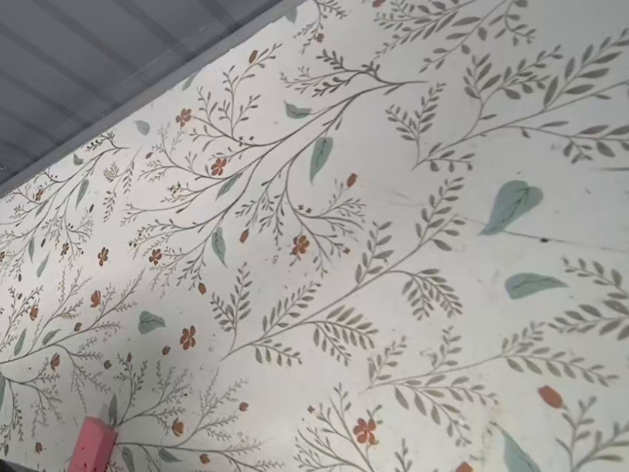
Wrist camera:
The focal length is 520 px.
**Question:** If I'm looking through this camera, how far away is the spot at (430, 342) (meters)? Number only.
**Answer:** 0.311

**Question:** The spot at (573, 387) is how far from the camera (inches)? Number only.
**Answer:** 11.0

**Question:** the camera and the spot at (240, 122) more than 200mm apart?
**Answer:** yes

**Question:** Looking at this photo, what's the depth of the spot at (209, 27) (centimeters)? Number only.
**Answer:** 49.4

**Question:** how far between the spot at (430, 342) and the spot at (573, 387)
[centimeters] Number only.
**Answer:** 5.9

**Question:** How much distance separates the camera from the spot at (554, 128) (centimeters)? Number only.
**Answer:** 31.7

